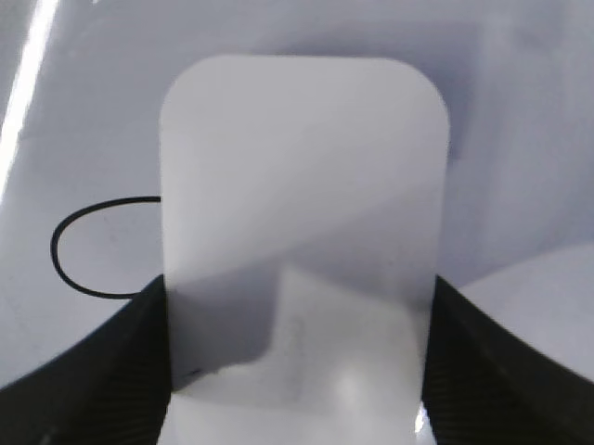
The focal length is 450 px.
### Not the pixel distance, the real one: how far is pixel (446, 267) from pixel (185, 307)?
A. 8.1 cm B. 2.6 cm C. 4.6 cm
A

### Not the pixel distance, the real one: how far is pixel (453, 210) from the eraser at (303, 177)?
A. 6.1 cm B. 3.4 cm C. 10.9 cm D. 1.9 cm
A

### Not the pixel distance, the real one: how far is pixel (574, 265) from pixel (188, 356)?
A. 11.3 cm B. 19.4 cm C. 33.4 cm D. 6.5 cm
A

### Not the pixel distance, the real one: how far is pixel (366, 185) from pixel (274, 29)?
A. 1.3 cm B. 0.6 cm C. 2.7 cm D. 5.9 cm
D

